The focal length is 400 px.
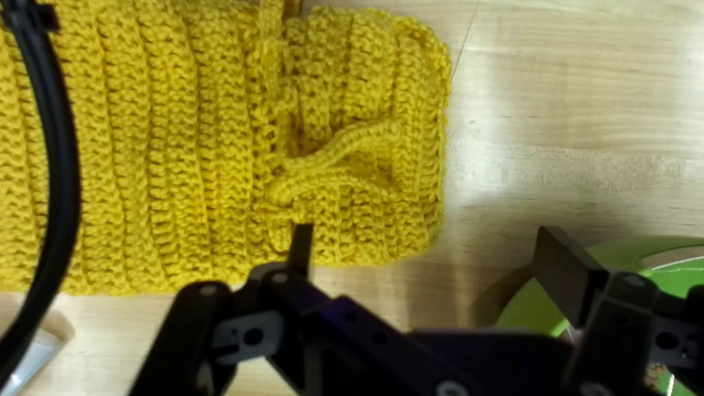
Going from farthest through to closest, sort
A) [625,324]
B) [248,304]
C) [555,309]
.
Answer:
[555,309], [248,304], [625,324]

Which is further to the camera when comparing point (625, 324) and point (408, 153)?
point (408, 153)

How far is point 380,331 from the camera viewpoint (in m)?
0.087

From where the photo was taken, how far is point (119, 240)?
22.5 cm

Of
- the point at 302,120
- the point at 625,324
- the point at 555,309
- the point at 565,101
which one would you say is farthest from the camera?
the point at 565,101

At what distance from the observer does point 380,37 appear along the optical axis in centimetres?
20.6

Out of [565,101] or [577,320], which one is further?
[565,101]

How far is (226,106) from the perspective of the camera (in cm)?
21.3

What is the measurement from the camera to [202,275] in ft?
0.741

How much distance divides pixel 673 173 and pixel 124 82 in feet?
1.078

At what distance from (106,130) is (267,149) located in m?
0.084

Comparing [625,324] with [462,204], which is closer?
[625,324]

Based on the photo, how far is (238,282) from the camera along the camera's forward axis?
23.0 centimetres

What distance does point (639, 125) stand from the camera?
9.79 inches

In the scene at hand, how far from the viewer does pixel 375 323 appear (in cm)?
9.0

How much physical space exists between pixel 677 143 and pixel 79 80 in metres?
0.349

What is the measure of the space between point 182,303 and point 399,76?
0.506ft

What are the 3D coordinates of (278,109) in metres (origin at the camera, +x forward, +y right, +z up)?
(0.204, -0.038, 0.045)

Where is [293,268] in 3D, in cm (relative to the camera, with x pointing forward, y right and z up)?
(12.4, -1.8, -2.2)

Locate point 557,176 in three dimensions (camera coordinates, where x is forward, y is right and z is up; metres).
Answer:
(0.252, 0.128, 0.013)

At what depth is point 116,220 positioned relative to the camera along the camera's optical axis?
22.5 cm

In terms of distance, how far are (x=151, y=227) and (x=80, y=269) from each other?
1.98 inches

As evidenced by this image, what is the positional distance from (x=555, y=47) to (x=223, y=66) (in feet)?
0.626
